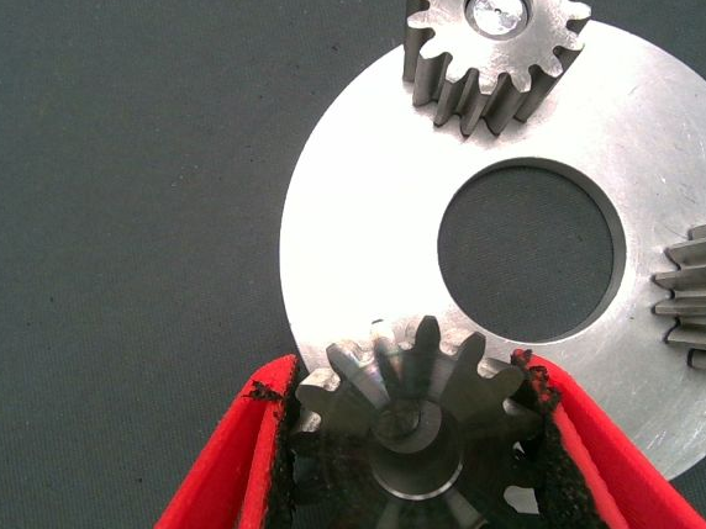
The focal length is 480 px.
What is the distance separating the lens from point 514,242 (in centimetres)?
13.6

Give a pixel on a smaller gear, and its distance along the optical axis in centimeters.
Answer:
[416,408], 8.1 centimeters

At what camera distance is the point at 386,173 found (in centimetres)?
13.4

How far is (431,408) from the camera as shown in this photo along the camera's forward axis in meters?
0.080

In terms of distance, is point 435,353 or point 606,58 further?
point 606,58

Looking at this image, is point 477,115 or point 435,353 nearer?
point 435,353

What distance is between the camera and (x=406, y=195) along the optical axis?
0.133 m

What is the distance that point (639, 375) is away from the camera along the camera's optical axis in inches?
4.89

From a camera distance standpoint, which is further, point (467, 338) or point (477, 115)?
point (477, 115)

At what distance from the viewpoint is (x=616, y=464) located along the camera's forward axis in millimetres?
69

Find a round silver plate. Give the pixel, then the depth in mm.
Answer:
(373, 202), 133 mm

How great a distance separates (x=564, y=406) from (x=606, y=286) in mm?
66

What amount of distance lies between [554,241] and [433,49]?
0.065m

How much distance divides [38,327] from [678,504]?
0.493ft

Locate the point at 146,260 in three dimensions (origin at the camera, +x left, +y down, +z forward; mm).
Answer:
(59, -1, 137)

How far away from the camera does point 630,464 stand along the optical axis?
0.067 meters

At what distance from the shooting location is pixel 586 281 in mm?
133

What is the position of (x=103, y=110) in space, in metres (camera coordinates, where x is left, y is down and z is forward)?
(0.075, -0.047, 0.142)
